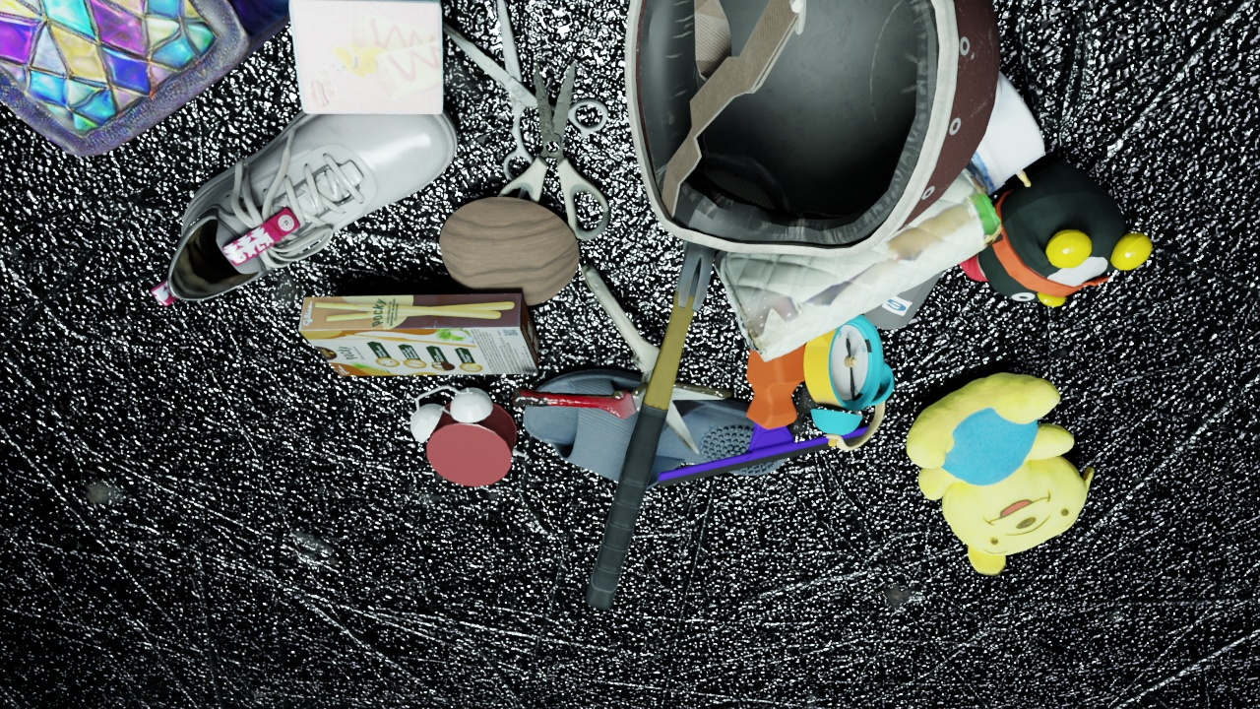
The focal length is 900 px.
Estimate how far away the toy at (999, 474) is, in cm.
86.0
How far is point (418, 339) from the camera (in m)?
0.784
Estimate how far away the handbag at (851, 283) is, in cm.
68.0
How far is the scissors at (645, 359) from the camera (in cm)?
80.1
